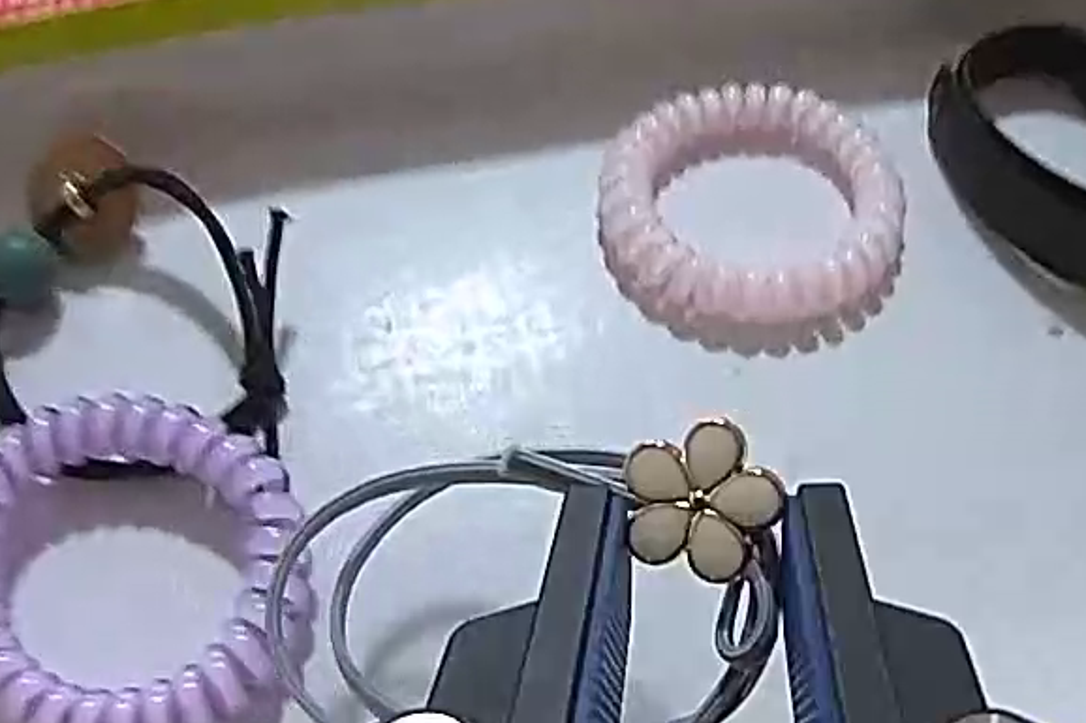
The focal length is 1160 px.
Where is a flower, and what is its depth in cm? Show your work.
Location: (699, 504)
Endpoints: (679, 446), (731, 581)
Size in the image = sqrt((731 - 679)^2 + (581 - 446)^2) = 145 px
Real size: about 1.6 cm
Distance from the camera = focal length * real size / size in the image = 1160 * 1.6 / 145 = 12.8 cm
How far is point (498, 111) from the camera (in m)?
0.205
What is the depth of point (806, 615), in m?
0.096
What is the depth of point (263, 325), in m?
0.164
